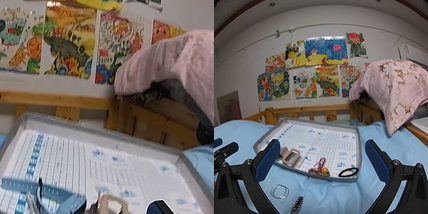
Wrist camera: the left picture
How far off is the tray at pixel x=189, y=171 from whoever took this picture? In centimetres, please.
Estimated at 44.7 cm.
Which has more distance from the camera: the spot at pixel x=208, y=126 or the spot at pixel x=187, y=112?
Probably the spot at pixel x=187, y=112.
For this photo, is the spot at pixel x=54, y=157 or the spot at pixel x=40, y=90 closer to the camera?
The spot at pixel x=54, y=157 is in front.
Do you think the spot at pixel x=100, y=111 or the spot at pixel x=25, y=21 is closer to the camera?
The spot at pixel x=25, y=21, by the look of it.
